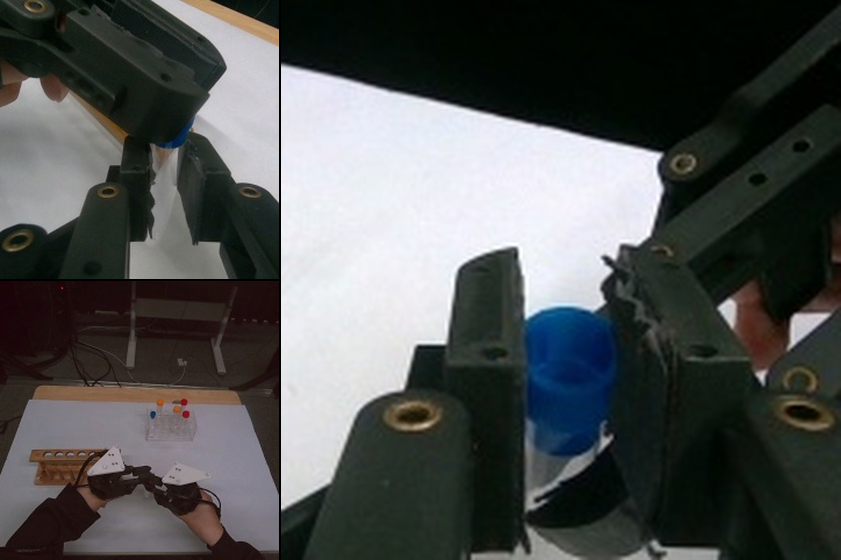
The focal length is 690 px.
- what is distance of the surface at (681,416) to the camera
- 78 mm
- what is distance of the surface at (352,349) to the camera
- 319 mm
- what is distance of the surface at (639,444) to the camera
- 88 mm
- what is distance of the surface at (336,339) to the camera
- 322 mm
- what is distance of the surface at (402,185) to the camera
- 436 mm
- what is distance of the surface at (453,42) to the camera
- 1009 mm
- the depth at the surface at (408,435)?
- 68 mm
